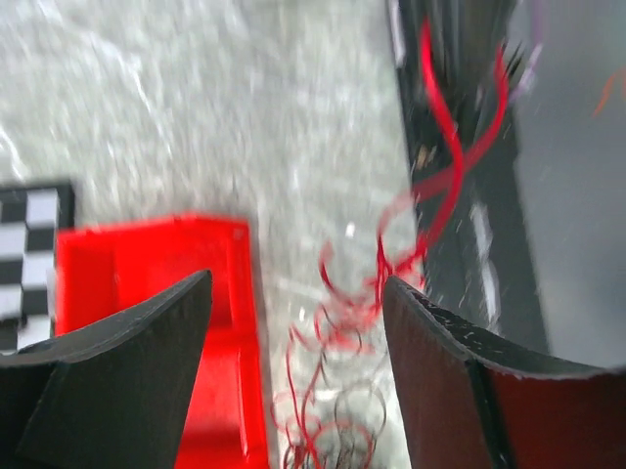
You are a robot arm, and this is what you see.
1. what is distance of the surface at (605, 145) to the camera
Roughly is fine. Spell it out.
forty-two centimetres
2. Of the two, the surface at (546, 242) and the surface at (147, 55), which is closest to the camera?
the surface at (546, 242)
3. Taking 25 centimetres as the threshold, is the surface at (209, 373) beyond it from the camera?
yes
